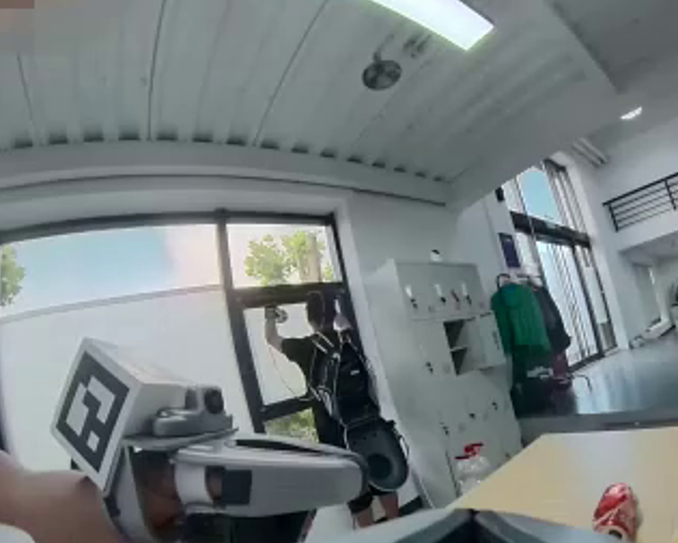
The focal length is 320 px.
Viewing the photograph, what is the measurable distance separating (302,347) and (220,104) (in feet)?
5.08

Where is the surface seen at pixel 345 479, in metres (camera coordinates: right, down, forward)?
(-0.004, 0.118, 0.171)

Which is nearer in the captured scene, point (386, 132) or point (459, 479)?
point (459, 479)

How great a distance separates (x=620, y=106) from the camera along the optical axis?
1732 millimetres

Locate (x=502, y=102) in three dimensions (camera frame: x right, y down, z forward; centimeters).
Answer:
(110.2, -134.3, 222.5)

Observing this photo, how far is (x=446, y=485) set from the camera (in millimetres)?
1809

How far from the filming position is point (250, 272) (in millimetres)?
2728

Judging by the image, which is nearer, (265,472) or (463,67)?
(265,472)

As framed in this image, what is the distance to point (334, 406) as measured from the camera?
165.6 centimetres

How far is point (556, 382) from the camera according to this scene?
9.474 feet

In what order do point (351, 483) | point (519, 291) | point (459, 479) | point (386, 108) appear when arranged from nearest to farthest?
point (351, 483)
point (459, 479)
point (386, 108)
point (519, 291)

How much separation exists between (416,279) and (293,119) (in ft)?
4.48

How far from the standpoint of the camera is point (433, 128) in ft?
8.27

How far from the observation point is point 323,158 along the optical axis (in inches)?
108.47

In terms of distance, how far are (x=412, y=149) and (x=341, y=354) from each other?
1.87 metres

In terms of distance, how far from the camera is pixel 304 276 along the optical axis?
2884 mm

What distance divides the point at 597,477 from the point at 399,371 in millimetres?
1771

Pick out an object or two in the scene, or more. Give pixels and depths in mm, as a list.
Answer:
- red can [612, 507]: 292 mm
